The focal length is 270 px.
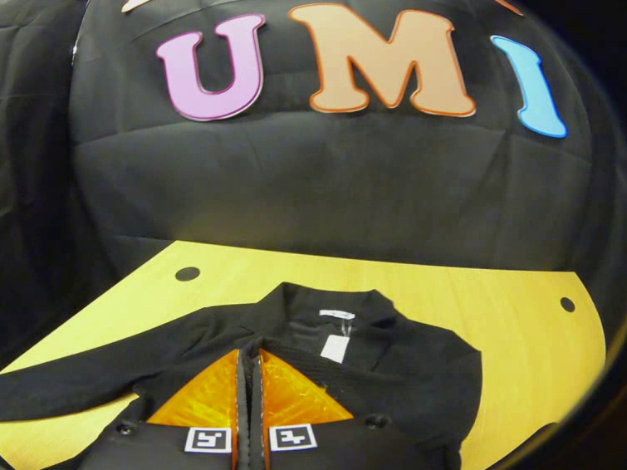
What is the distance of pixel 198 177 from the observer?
63.1 cm

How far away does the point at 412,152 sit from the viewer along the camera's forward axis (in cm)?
52.9

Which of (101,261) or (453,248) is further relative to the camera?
(101,261)

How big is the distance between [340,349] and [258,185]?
0.44m

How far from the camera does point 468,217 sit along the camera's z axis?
0.56 m

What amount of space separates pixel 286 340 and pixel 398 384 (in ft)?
0.56

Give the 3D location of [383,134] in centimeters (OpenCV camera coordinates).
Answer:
(15.5, -23.4, 52.4)

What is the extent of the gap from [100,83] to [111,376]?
88.2 cm

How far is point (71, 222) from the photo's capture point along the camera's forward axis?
68.4 centimetres

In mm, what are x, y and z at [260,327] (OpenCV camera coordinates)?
(-72, 151, 369)

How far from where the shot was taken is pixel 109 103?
546 millimetres

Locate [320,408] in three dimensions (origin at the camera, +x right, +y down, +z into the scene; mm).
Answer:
(8, 73, 85)

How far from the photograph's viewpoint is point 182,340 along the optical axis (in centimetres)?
32.6

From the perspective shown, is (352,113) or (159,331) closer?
(159,331)

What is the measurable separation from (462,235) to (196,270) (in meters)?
0.61

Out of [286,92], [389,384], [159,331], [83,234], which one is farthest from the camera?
[83,234]

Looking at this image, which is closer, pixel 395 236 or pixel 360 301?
pixel 360 301

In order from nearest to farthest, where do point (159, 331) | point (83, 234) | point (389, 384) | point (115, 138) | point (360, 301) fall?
point (389, 384) < point (159, 331) < point (360, 301) < point (115, 138) < point (83, 234)

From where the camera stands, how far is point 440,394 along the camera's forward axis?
0.25 metres

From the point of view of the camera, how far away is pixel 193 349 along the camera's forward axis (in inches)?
12.30

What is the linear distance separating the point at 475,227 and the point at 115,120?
3.236 feet

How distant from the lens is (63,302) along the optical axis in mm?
650

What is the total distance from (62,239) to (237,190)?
0.69 metres
